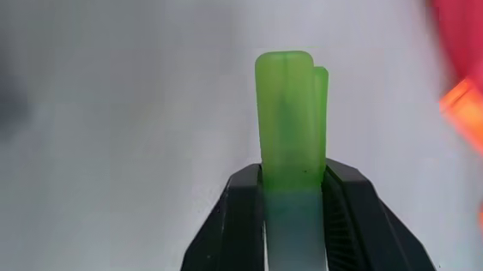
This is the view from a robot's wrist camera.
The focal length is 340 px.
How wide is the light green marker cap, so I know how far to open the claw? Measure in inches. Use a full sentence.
The real width of the light green marker cap is roughly 0.7 in.
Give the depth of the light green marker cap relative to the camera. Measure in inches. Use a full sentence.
The distance from the camera to the light green marker cap comes out to 3.2 in.
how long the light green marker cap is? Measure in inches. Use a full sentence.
Physically, the light green marker cap is about 1.3 in in length.
